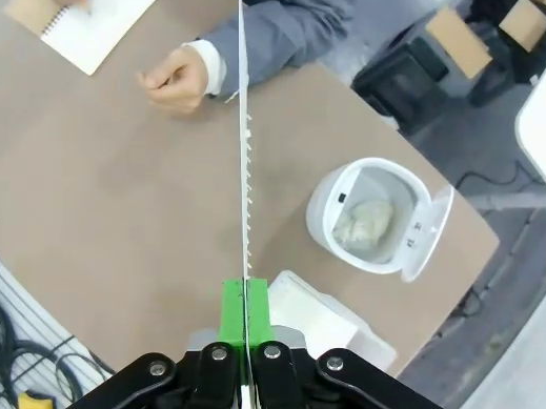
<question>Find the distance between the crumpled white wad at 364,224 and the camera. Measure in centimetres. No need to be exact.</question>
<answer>54 centimetres, roughly.</answer>
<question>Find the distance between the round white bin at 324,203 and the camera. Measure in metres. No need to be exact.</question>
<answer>I'd say 0.45 metres.</answer>
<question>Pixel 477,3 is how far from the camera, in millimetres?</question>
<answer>1122 millimetres, roughly.</answer>
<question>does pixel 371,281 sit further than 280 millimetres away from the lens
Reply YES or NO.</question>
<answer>YES</answer>
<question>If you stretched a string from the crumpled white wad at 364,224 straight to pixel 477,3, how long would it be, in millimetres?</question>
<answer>It's about 1141 millimetres.</answer>
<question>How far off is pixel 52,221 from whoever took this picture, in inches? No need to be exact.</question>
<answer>21 inches from the camera.</answer>
